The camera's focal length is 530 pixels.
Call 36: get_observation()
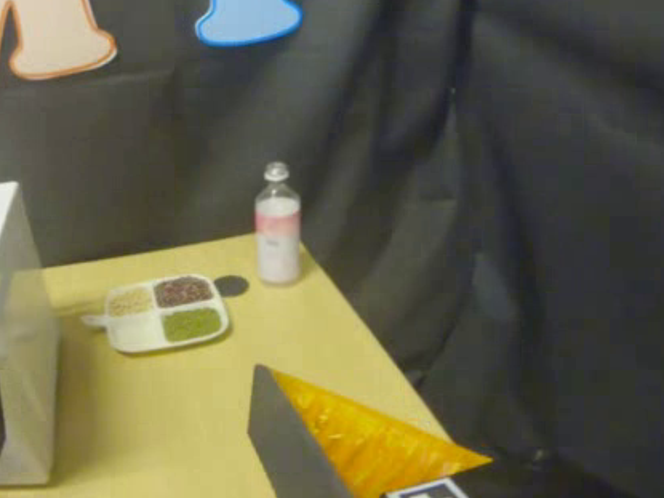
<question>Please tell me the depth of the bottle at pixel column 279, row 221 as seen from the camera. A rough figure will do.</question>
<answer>26 inches</answer>
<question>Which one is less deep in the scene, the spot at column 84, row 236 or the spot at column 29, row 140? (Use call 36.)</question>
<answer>the spot at column 29, row 140</answer>
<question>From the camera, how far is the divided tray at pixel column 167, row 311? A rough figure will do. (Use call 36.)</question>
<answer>25 inches</answer>
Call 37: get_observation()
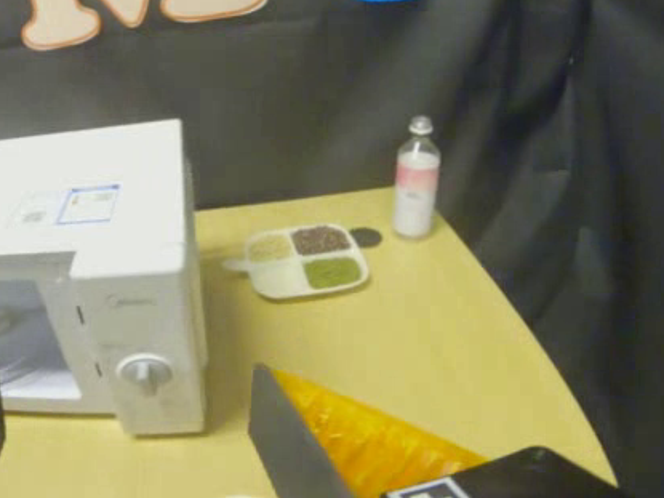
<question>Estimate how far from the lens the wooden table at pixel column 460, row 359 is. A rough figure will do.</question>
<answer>22 inches</answer>
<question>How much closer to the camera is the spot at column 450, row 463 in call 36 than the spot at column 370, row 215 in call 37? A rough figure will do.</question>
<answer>28 inches</answer>
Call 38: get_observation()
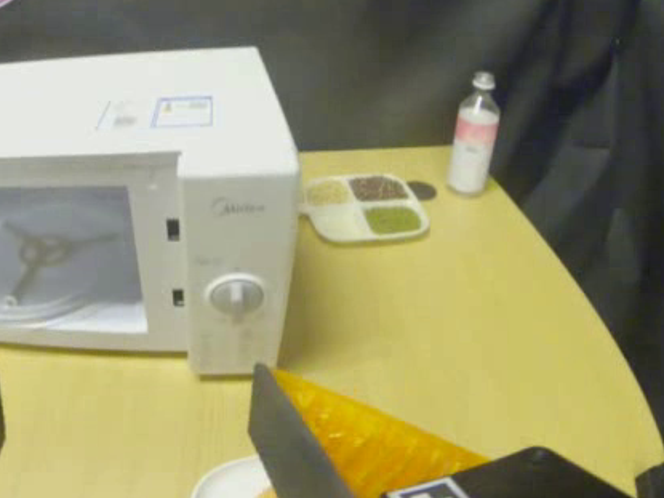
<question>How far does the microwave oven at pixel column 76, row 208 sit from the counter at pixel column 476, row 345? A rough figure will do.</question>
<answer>20 inches</answer>
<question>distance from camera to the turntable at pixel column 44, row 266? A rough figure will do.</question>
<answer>19 inches</answer>
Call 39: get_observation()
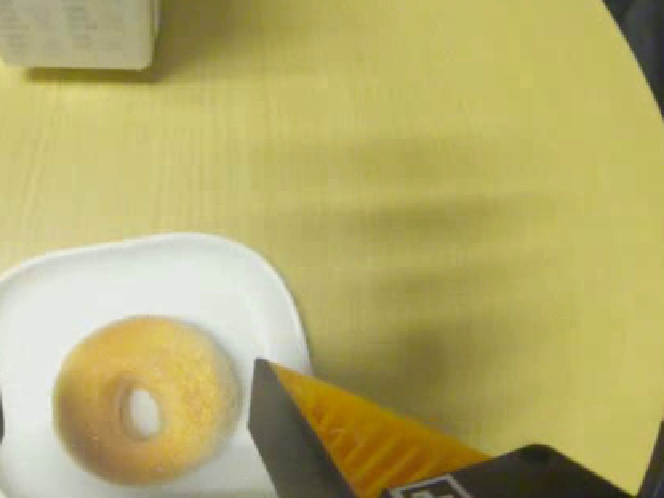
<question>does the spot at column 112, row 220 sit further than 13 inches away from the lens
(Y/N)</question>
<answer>N</answer>
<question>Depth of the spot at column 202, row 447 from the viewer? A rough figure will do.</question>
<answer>8 inches</answer>
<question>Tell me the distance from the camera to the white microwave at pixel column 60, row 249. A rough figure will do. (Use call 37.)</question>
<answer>13 inches</answer>
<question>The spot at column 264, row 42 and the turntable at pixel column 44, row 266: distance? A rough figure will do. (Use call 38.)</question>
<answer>19 inches</answer>
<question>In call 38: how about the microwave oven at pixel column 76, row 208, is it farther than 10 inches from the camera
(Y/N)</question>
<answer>Y</answer>
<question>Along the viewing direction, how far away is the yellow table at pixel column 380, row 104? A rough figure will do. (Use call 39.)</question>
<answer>11 inches</answer>
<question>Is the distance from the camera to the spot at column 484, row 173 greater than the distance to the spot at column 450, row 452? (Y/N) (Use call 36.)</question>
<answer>Y</answer>
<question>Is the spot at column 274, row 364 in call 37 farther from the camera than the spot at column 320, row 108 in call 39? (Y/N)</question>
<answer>Y</answer>
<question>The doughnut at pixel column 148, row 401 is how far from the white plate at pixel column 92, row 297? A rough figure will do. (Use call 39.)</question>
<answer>2 inches</answer>
